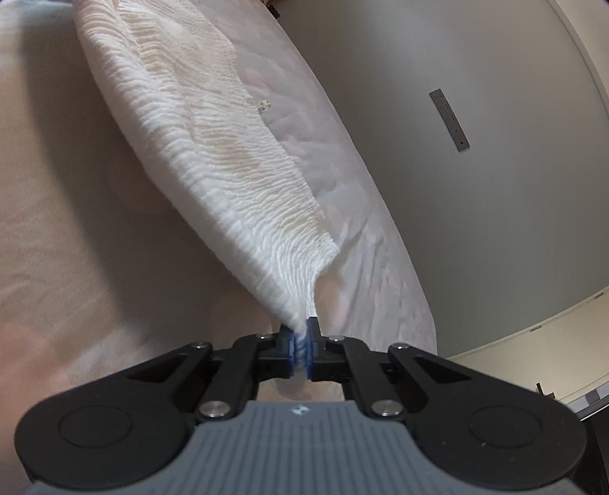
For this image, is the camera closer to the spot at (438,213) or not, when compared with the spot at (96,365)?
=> no
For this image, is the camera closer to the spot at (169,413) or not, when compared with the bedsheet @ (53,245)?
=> yes
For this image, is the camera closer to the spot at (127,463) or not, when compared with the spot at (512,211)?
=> yes
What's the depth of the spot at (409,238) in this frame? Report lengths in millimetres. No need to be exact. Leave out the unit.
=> 1816
